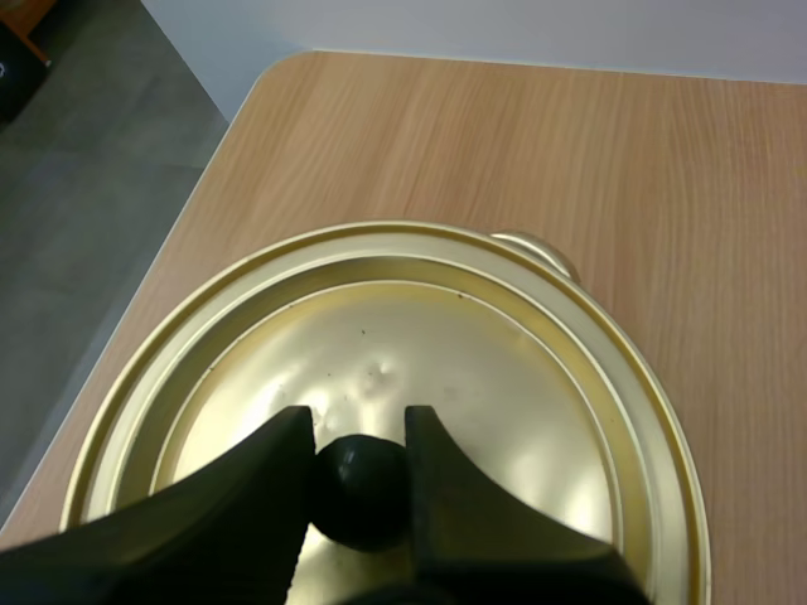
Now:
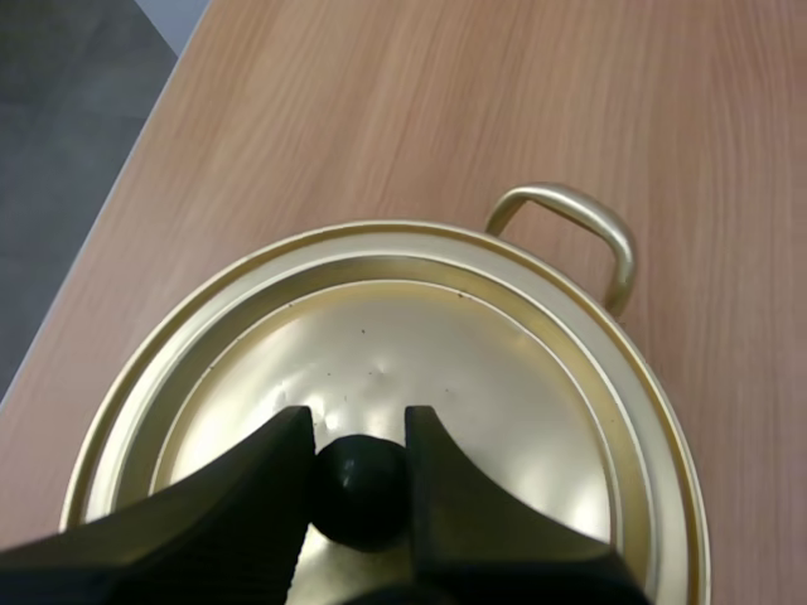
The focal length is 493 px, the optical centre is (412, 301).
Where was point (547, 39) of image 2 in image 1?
[535, 113]
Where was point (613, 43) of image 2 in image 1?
[589, 117]
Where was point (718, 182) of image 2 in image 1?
[673, 232]
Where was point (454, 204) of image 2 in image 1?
hidden
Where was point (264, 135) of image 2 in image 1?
[298, 188]
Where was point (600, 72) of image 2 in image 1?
[578, 140]
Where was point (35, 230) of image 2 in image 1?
[80, 265]
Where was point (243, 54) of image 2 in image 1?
[284, 122]
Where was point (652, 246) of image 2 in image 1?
[616, 284]
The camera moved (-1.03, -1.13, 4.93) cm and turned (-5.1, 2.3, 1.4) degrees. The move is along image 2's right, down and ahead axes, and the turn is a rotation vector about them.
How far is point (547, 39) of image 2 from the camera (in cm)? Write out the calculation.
Match in image 1: (535, 113)
Lens distortion: small
Without the rotation = (535, 113) rotated by (5.1, -2.3, -1.4) degrees = (513, 60)
Parallax in x = 513 − 547 = -34 px
Pixels from centre = 513 − 412 = 101 px
Depth = (focal length × move right − pixels from centre × move ahead) ÷ parallax = (493 × (-1.03) − 101 × 4.93) ÷ (-34) = (-507.79 − 497.93) ÷ (-34) = -1005.72 ÷ (-34) = 29.6 cm
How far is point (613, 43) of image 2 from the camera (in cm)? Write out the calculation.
Match in image 1: (589, 117)
Lens distortion: small
Without the rotation = (589, 117) rotated by (5.1, -2.3, -1.4) degrees = (568, 64)
Parallax in x = 568 − 613 = -45 px
Pixels from centre = 568 − 412 = 156 px
Depth = (focal length × move right − pixels from centre × move ahead) ÷ parallax = (493 × (-1.03) − 156 × 4.93) ÷ (-45) = (-507.79 − 769.08) ÷ (-45) = -1276.87 ÷ (-45) = 28.4 cm
